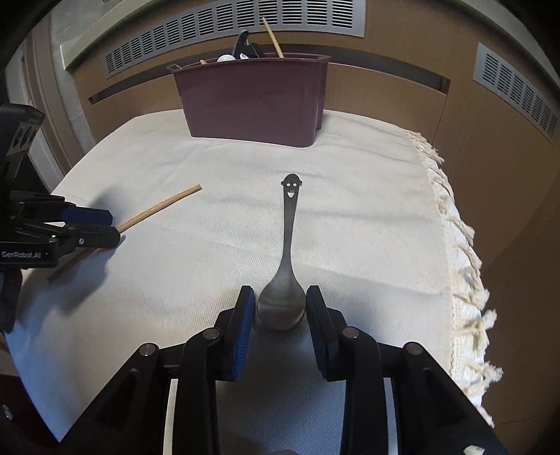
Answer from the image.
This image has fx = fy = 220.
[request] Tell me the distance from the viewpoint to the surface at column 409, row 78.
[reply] That's 22.6 cm.
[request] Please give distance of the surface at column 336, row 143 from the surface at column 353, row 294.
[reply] I get 19.0 cm.
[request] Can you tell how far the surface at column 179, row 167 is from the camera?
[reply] 22.0 cm or so.
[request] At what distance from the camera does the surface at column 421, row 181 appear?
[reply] That's 18.8 cm.
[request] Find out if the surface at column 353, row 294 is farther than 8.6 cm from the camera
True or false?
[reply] True.
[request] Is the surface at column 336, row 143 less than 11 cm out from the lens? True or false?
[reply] False.
